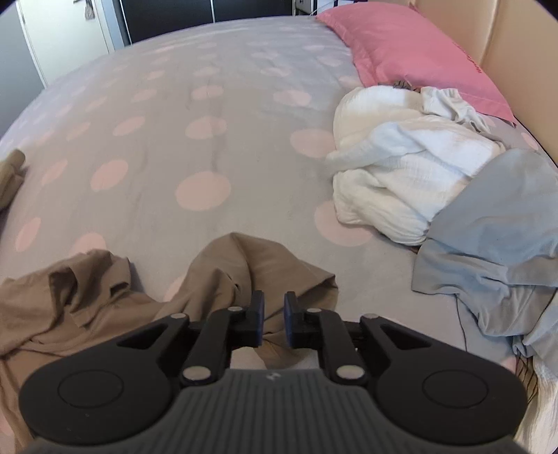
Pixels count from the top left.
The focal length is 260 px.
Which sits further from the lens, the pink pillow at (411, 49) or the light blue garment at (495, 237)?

pink pillow

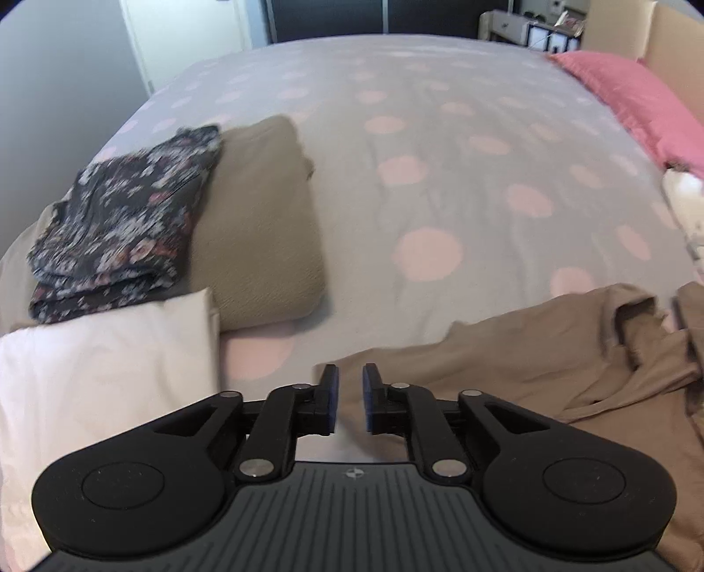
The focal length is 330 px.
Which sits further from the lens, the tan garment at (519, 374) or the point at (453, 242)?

point at (453, 242)

